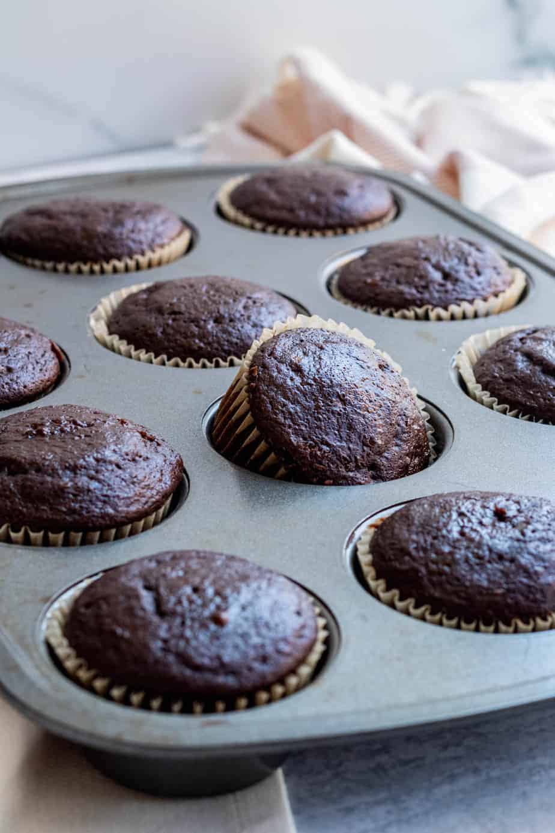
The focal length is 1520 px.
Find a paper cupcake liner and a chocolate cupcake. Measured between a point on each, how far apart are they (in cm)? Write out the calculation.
Paper cupcake liner: at (169, 701), depth ≈ 36.8 cm
Chocolate cupcake: at (188, 632), depth ≈ 37.4 cm
Offset in the image plane ≈ 1.6 cm
Depth offset = 37.4 − 36.8 = 0.6 cm
Total distance = √(offset in the image plane² + depth offset²) = √(1.6² + 0.6²) = 1.7 cm
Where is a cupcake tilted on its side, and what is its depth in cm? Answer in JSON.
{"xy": [322, 409], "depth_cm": 46.0}
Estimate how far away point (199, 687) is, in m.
0.365
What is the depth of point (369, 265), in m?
0.586
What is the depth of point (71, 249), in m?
0.594
